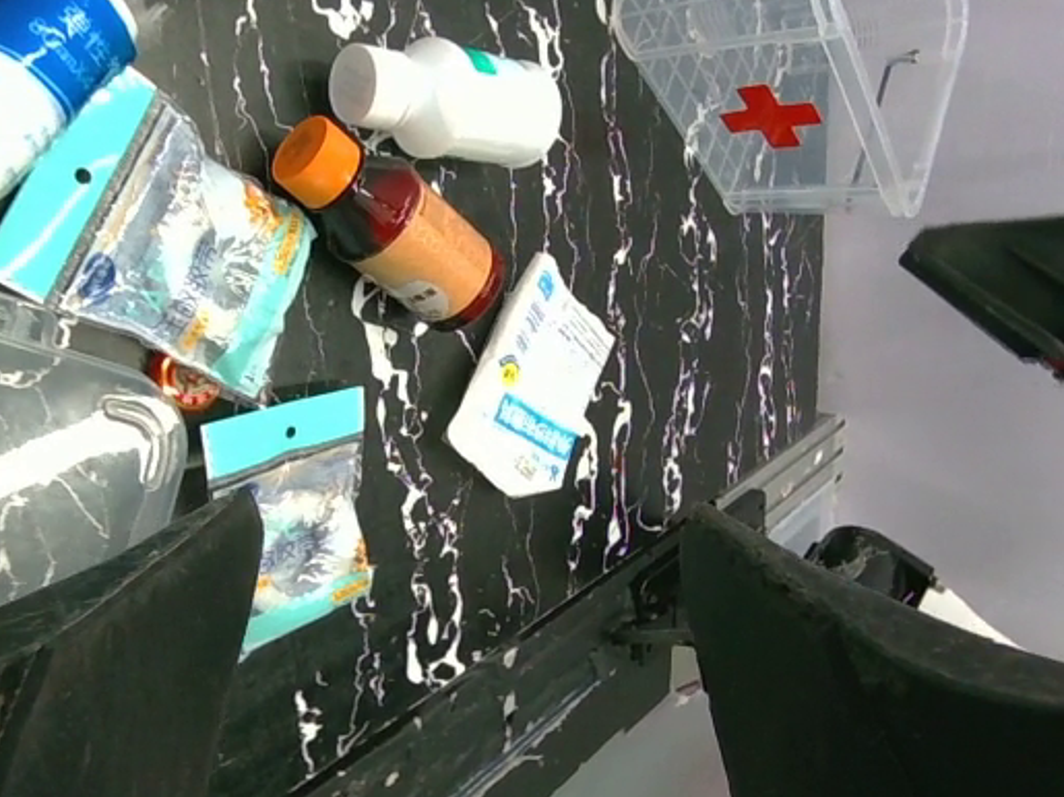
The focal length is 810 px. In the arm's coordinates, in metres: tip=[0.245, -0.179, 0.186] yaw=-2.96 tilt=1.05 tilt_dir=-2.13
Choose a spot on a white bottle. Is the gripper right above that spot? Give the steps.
White bottle: pixel (455, 102)
Spot straight below the gripper: (68, 408)
Error right in the picture: about 0.135 m
Error up in the picture: about 0.107 m
Picture right, in the arm's axes = (cos(yaw), sin(yaw)) = (cos(-2.96), sin(-2.96)) = (-0.984, -0.181)
Picture up, in the arm's axes = (-sin(yaw), cos(yaw)) = (0.181, -0.984)
Move = error right * picture right + error up * picture up = 0.135 * (-0.984, -0.181) + 0.107 * (0.181, -0.984) = (-0.113, -0.130) m
Goal = tip + move = (0.245, -0.179) + (-0.113, -0.130) = (0.132, -0.309) m
Distance to move = sqrt((-0.113)^2 + (-0.130)^2) = 0.172 m
Lined up (within 0.02 m)? 0.172 >= 0.02, so no
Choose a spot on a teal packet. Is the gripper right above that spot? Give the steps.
Teal packet: pixel (294, 449)
Spot straight below the gripper: (68, 408)
Error right in the picture: about 0.077 m
Error up in the picture: about -0.024 m
Picture right, in the arm's axes = (cos(yaw), sin(yaw)) = (cos(-2.96), sin(-2.96)) = (-0.984, -0.181)
Picture up, in the arm's axes = (-sin(yaw), cos(yaw)) = (0.181, -0.984)
Move = error right * picture right + error up * picture up = 0.077 * (-0.984, -0.181) + (-0.024) * (0.181, -0.984) = (-0.080, 0.010) m
Goal = tip + move = (0.245, -0.179) + (-0.080, 0.010) = (0.165, -0.169) m
Distance to move = sqrt((-0.080)^2 + 0.010^2) = 0.081 m
Lined up (within 0.02 m)? 0.081 >= 0.02, so no
